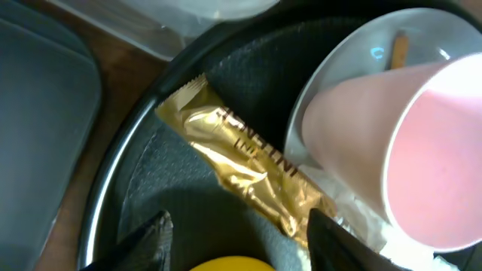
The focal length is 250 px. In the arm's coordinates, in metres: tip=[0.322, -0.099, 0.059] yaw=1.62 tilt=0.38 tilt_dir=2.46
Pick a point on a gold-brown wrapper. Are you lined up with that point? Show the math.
Gold-brown wrapper: pixel (248, 161)
Going straight down, the gripper lands at: (219, 182)
Offset right in the image: about 0.016 m
Offset up in the image: about 0.013 m
Image right, in the arm's axes = (cos(yaw), sin(yaw)) = (cos(1.62), sin(1.62)) = (-0.049, 0.999)
Image up, in the arm's axes = (-sin(yaw), cos(yaw)) = (-0.999, -0.049)
Move = offset right * image right + offset up * image up = 0.016 * (-0.049, 0.999) + 0.013 * (-0.999, -0.049) = (-0.014, 0.015) m
Target = tip + move = (0.322, -0.099) + (-0.014, 0.015) = (0.308, -0.084) m
Length of the move = sqrt((-0.014)^2 + 0.015^2) = 0.021 m
Lined up (within 0.02 m)? 0.021 >= 0.02, so no
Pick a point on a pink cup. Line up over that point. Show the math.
Pink cup: pixel (399, 159)
Going straight down, the gripper lands at: (219, 182)
Offset right in the image: about 0.092 m
Offset up in the image: about 0.016 m
Image right, in the arm's axes = (cos(yaw), sin(yaw)) = (cos(1.62), sin(1.62)) = (-0.049, 0.999)
Image up, in the arm's axes = (-sin(yaw), cos(yaw)) = (-0.999, -0.049)
Move = offset right * image right + offset up * image up = 0.092 * (-0.049, 0.999) + 0.016 * (-0.999, -0.049) = (-0.020, 0.091) m
Target = tip + move = (0.322, -0.099) + (-0.020, 0.091) = (0.302, -0.008) m
Length of the move = sqrt((-0.020)^2 + 0.091^2) = 0.093 m
Lined up before the move (within 0.02 m)? 0.093 >= 0.02, so no
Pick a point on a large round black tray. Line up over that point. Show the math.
Large round black tray: pixel (114, 173)
Going straight down, the gripper lands at: (219, 182)
Offset right in the image: about -0.055 m
Offset up in the image: about 0.008 m
Image right, in the arm's axes = (cos(yaw), sin(yaw)) = (cos(1.62), sin(1.62)) = (-0.049, 0.999)
Image up, in the arm's axes = (-sin(yaw), cos(yaw)) = (-0.999, -0.049)
Move = offset right * image right + offset up * image up = -0.055 * (-0.049, 0.999) + 0.008 * (-0.999, -0.049) = (-0.005, -0.055) m
Target = tip + move = (0.322, -0.099) + (-0.005, -0.055) = (0.317, -0.154) m
Length of the move = sqrt((-0.005)^2 + (-0.055)^2) = 0.055 m
Lined up before the move (within 0.02 m)? 0.055 >= 0.02, so no
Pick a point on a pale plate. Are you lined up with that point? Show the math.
Pale plate: pixel (354, 68)
Going straight down, the gripper lands at: (219, 182)
Offset right in the image: about 0.097 m
Offset up in the image: about 0.067 m
Image right, in the arm's axes = (cos(yaw), sin(yaw)) = (cos(1.62), sin(1.62)) = (-0.049, 0.999)
Image up, in the arm's axes = (-sin(yaw), cos(yaw)) = (-0.999, -0.049)
Move = offset right * image right + offset up * image up = 0.097 * (-0.049, 0.999) + 0.067 * (-0.999, -0.049) = (-0.072, 0.094) m
Target = tip + move = (0.322, -0.099) + (-0.072, 0.094) = (0.250, -0.005) m
Length of the move = sqrt((-0.072)^2 + 0.094^2) = 0.118 m
Lined up (within 0.02 m)? 0.118 >= 0.02, so no
